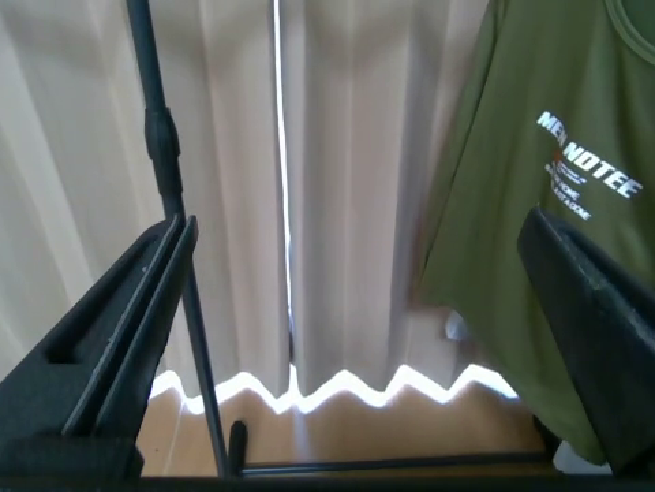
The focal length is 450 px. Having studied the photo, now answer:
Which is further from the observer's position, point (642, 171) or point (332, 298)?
point (332, 298)

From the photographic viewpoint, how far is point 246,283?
32.60 inches

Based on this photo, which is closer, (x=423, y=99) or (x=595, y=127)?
(x=595, y=127)

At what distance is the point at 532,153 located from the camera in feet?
1.549

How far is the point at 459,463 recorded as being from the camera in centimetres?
90.8

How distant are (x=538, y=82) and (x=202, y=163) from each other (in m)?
0.473

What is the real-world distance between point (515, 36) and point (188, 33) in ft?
1.303

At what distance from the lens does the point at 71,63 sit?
587mm

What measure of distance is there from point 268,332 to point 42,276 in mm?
444

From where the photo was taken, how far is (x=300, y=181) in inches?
26.91

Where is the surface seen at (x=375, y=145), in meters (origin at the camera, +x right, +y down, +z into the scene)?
(0.073, -0.150, 0.664)

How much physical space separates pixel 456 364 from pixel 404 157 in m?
0.537

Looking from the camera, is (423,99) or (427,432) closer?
(423,99)

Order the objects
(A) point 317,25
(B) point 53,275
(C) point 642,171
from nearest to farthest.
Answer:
(C) point 642,171 < (A) point 317,25 < (B) point 53,275

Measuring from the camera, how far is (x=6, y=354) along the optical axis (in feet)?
3.240

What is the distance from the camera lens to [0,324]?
0.923 meters

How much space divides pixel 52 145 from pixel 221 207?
0.267m

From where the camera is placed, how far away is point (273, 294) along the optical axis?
823 millimetres

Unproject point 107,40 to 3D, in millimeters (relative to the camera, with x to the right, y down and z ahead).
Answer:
(-280, -262, 559)

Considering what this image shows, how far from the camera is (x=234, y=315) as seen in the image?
2.944ft

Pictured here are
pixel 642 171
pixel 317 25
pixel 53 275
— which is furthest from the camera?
pixel 53 275

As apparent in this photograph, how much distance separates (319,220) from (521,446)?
66.2cm

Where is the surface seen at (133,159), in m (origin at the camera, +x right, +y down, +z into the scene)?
(-0.292, -0.130, 0.664)
